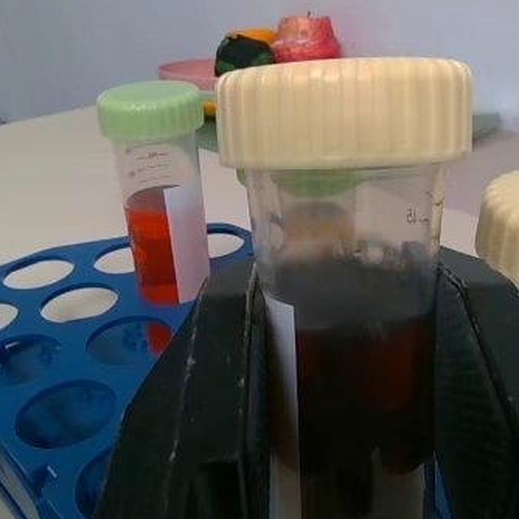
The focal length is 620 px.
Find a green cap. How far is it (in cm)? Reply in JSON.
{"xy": [149, 111], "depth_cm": 20.0}
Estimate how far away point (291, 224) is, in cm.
7.4
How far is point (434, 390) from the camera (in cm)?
8.1
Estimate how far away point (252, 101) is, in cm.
7.0
